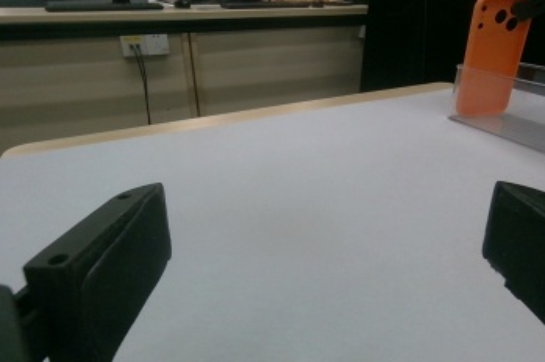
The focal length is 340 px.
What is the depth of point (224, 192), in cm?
29.7
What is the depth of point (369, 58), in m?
1.45
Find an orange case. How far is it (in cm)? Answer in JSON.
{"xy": [497, 31], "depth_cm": 42.5}
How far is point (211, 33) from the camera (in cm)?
141.3
